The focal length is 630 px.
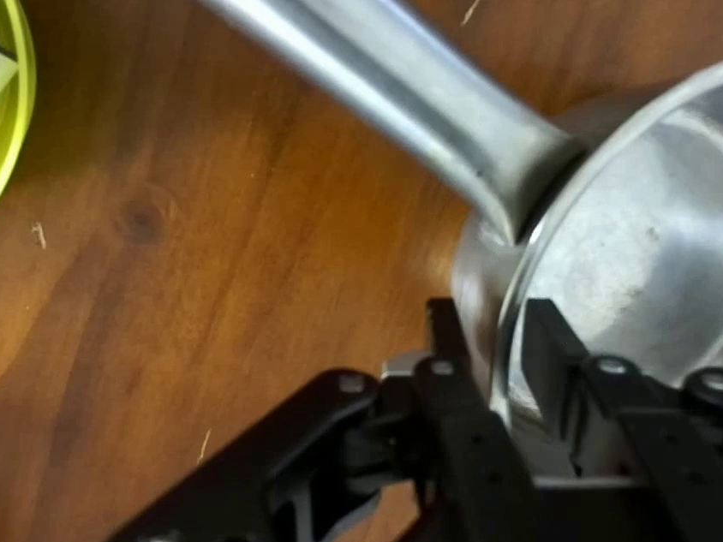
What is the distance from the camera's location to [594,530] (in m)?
0.086

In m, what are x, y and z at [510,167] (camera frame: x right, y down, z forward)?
(0.035, -0.024, 0.147)

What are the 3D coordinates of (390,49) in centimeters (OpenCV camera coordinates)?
(0.6, -4.8, 13.5)

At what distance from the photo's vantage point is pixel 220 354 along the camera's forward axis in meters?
0.222

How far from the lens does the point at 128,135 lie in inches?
7.76

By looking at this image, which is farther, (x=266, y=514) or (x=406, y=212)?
(x=406, y=212)

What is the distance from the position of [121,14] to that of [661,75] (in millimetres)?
180

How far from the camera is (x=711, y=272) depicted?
0.723ft

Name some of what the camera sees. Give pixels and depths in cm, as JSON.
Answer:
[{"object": "wooden table", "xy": [170, 318], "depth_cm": 21.5}]

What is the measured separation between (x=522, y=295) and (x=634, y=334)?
10.9cm

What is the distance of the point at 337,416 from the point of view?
4.36 inches

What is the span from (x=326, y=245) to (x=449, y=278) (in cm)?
4.7

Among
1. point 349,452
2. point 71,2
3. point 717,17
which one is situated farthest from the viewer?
point 717,17

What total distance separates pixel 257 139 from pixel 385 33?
0.080m

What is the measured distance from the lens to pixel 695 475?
0.286 ft

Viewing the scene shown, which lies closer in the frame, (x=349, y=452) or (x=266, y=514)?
(x=266, y=514)

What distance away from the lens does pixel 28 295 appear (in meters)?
0.206

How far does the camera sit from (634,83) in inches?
8.59
